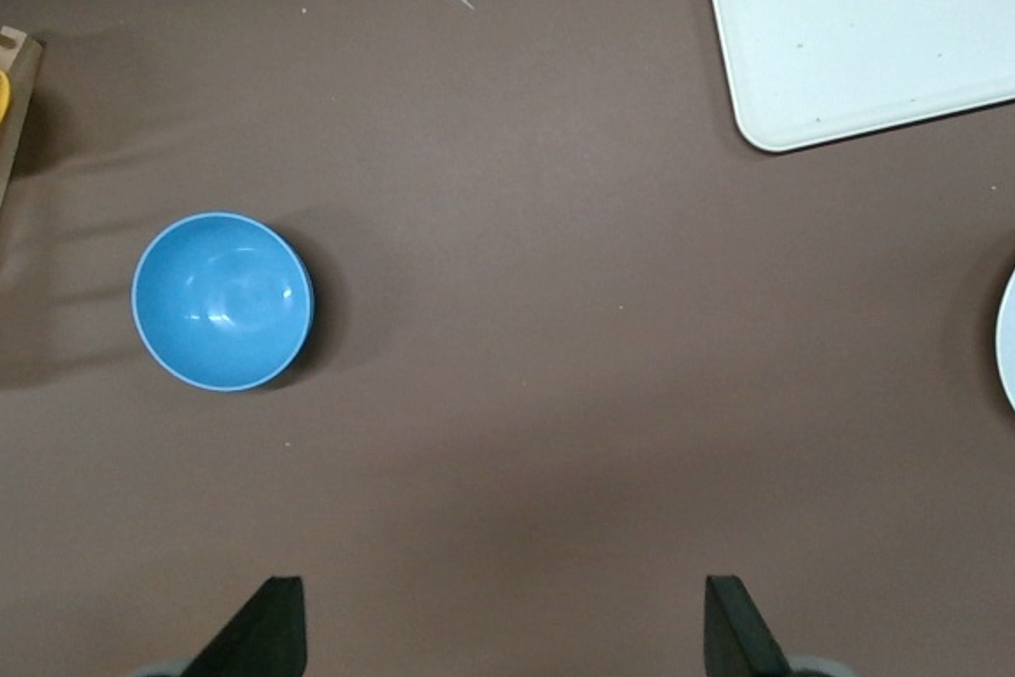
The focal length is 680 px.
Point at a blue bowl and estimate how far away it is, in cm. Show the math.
Position in the image: (223, 300)
Edges: (157, 236), (286, 366)
Size in the image = √((286 - 157)² + (366 - 236)²) = 183 px
Actual size ≈ 13.5 cm
Depth = focal length × actual size / size in the image = 680 × 13.5 / 183 = 50.2 cm
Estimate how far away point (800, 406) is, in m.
0.565
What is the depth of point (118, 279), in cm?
55.6
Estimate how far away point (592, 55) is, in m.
0.538
